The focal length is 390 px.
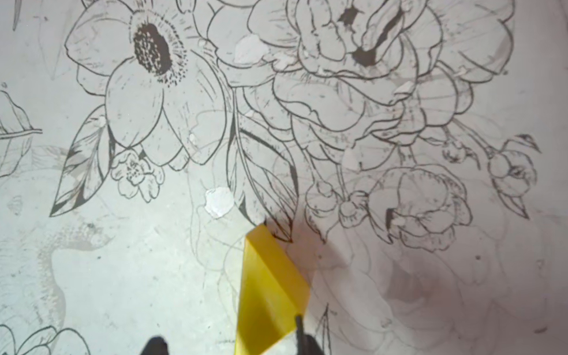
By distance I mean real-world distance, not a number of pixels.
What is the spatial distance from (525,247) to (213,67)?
0.405 ft

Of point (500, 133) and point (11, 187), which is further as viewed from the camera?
point (11, 187)

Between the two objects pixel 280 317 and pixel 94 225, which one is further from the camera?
pixel 94 225

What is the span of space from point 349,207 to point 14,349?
0.160 m

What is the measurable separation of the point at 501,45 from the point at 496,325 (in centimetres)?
8.7

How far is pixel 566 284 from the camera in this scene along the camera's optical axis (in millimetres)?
141

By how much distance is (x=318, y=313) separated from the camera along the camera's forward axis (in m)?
0.151

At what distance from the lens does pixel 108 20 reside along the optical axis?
0.519 ft

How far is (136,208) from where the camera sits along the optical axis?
159 millimetres

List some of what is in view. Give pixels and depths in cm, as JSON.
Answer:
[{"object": "yellow triangle", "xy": [269, 301], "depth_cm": 12.2}]

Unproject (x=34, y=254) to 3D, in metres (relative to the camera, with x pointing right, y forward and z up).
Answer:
(-0.113, 0.166, -0.033)

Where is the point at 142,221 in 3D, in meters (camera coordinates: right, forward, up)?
(-0.060, 0.159, -0.017)

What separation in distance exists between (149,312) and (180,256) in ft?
0.085

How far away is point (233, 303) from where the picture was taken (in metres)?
0.155

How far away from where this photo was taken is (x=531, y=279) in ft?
0.466

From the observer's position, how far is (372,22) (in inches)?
5.72

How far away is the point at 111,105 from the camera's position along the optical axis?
6.26 inches

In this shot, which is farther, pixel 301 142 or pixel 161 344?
pixel 301 142
